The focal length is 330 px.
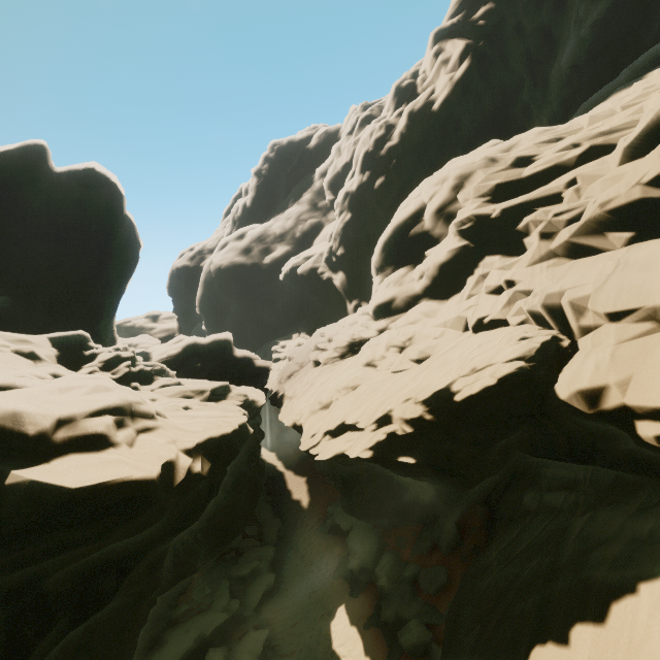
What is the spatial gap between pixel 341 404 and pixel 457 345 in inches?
280

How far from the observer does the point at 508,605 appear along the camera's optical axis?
1006 cm

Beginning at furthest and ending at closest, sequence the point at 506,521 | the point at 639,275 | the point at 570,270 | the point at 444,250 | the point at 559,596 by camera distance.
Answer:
the point at 444,250 → the point at 506,521 → the point at 570,270 → the point at 639,275 → the point at 559,596

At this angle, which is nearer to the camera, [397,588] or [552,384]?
[552,384]

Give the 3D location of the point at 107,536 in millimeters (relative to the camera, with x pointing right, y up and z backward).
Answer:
(-4262, -3965, -6328)

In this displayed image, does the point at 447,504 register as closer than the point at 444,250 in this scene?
Yes

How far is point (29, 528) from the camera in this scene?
480 cm

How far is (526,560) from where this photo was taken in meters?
11.5

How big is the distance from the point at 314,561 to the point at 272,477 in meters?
14.8

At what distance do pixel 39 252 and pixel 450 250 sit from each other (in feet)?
124

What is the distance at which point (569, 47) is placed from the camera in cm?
4131

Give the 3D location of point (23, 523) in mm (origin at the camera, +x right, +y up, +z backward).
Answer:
(-4354, -2744, -4684)

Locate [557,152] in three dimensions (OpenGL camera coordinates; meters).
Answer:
(12.16, 9.51, -17.64)

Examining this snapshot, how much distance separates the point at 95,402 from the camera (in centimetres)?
701

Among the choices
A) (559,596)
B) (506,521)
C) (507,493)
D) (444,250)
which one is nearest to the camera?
(559,596)

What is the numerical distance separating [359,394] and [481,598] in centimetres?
1014

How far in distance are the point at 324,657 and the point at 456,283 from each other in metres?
21.8

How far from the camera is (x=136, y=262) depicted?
135ft

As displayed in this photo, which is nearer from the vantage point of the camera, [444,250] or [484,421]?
[484,421]

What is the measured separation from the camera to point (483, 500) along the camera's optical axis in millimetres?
17719

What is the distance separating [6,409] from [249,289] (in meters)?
65.9

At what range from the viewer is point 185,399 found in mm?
15203

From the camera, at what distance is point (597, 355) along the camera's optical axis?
9562 mm
